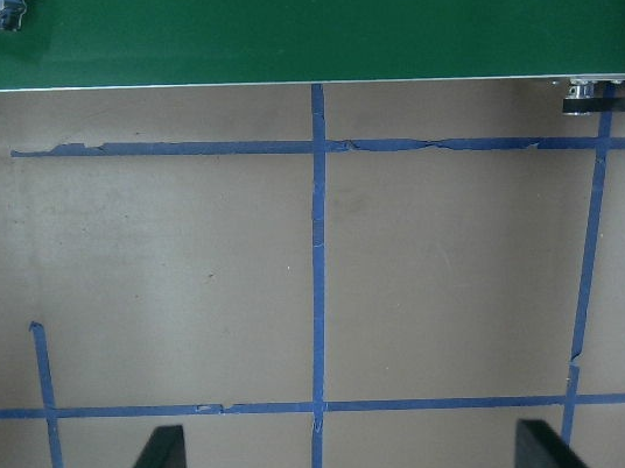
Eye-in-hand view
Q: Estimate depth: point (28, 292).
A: Somewhere near 0.463 m.
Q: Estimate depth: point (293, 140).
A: Somewhere near 0.439 m.
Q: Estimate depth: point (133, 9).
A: Somewhere near 0.347 m.
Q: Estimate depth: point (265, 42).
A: Somewhere near 0.352 m.
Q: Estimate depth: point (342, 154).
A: Somewhere near 0.443 m.
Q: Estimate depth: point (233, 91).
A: Somewhere near 0.428 m.
